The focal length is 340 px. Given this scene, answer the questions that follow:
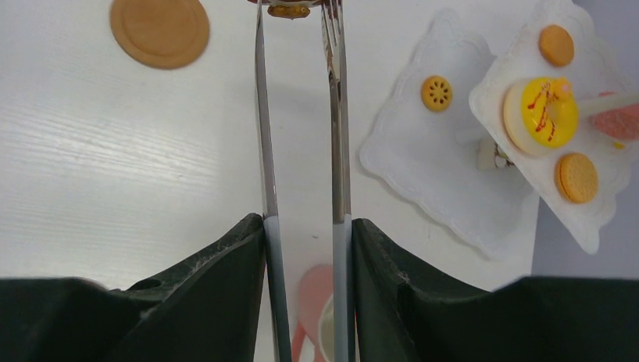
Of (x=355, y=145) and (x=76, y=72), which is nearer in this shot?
(x=76, y=72)

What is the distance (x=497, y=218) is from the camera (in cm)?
44.6

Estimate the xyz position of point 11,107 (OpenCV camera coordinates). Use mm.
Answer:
(-270, -64, 287)

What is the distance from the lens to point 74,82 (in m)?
0.30

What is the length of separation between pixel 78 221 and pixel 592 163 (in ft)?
1.61

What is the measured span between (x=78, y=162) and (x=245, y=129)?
0.16 metres

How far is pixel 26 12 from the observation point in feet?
0.96

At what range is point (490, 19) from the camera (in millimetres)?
478

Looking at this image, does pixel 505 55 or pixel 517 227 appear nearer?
pixel 505 55

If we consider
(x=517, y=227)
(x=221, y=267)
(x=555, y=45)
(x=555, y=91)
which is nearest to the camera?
(x=221, y=267)

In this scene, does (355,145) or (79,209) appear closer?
(79,209)

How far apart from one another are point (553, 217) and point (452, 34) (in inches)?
12.38

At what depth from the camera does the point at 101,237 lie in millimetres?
306

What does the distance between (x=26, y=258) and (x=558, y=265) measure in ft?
2.12

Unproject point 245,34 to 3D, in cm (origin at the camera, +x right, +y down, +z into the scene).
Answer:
(-8.0, -15.9, 36.0)

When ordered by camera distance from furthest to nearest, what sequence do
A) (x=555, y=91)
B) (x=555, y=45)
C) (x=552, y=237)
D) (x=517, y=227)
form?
1. (x=552, y=237)
2. (x=517, y=227)
3. (x=555, y=45)
4. (x=555, y=91)

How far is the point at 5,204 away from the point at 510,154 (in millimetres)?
435

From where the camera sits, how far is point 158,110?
32.7cm

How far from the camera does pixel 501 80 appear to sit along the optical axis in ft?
0.94

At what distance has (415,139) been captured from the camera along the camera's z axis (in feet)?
1.38

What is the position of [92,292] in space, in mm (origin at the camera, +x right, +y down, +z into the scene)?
(-22, 11, 32)

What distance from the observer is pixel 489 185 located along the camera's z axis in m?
0.45

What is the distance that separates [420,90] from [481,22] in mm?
156
